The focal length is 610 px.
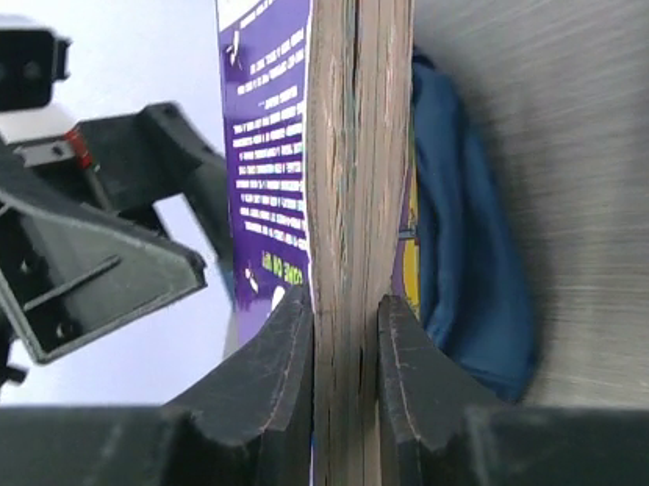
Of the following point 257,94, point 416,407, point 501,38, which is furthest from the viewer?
point 501,38

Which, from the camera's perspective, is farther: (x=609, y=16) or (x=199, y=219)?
(x=609, y=16)

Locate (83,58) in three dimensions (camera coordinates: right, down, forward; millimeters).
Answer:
(-331, -254, 851)

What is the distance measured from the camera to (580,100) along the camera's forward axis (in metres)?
0.383

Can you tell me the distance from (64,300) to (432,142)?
24.7 centimetres

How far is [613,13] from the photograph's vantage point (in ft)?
1.217

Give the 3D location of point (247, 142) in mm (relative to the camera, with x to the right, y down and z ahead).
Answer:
(-26, -35, 213)

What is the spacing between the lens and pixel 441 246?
0.367m

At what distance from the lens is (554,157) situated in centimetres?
39.4

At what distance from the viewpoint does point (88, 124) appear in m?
0.310

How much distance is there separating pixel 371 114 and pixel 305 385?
0.055m

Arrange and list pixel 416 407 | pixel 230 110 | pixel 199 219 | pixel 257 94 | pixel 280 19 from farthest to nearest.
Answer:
pixel 199 219 > pixel 230 110 > pixel 257 94 > pixel 280 19 > pixel 416 407

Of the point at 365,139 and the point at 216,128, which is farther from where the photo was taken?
the point at 216,128

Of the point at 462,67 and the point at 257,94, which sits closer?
the point at 257,94

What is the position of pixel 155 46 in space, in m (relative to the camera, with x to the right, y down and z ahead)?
(-0.245, -0.287, 0.895)

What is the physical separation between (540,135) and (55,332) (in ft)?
1.047

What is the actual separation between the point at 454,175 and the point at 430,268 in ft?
0.212

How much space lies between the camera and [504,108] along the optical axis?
44.6 centimetres

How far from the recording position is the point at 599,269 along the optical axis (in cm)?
34.7

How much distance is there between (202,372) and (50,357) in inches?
27.36

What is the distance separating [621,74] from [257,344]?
0.340 meters

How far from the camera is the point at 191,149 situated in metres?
0.321

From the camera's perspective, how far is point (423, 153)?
1.306ft
